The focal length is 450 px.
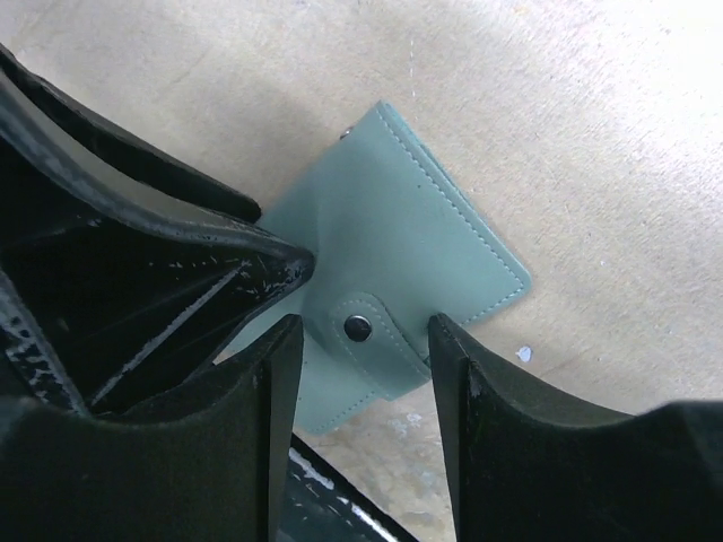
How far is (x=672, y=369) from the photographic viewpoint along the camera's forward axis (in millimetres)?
143

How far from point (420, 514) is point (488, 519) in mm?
125

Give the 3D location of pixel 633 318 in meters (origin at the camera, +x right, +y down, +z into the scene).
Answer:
(0.086, 0.014, 0.142)

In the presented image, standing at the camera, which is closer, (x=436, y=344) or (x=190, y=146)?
(x=436, y=344)

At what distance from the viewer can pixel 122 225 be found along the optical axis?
3.34 inches

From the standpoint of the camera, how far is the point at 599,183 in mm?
134

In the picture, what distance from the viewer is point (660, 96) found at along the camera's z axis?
123 millimetres

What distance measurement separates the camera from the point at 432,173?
143mm

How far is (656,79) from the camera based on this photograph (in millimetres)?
123

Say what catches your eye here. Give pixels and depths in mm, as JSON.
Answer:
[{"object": "card holder", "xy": [394, 215], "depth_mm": 149}]

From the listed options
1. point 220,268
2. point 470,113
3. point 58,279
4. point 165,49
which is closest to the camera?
point 58,279

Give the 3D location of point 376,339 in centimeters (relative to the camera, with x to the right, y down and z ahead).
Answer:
(0.3, 2.2, 16.0)

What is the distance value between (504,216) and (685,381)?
0.080 metres

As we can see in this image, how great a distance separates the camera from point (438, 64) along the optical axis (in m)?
0.137

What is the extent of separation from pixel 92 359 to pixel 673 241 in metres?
0.160

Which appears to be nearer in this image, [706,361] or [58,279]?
[58,279]

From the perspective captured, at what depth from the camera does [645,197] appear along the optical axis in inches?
5.18

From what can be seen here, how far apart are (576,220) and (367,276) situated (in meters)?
0.071
